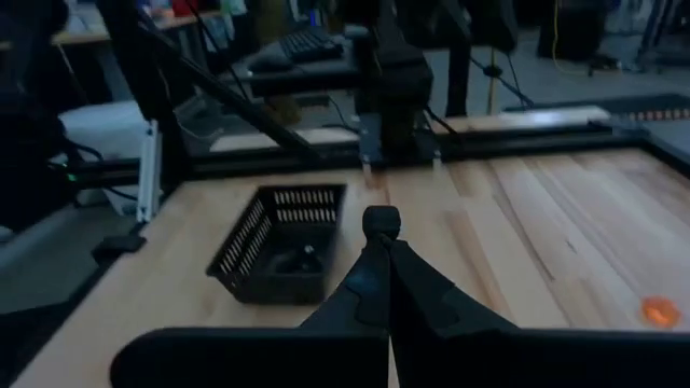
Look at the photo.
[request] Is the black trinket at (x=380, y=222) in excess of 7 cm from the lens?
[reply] Yes.
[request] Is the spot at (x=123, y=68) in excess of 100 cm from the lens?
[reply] No.
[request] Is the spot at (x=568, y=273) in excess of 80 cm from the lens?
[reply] No.
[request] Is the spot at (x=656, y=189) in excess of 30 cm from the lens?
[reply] Yes.
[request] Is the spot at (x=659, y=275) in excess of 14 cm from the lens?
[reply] Yes.
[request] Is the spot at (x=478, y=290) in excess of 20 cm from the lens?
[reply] Yes.
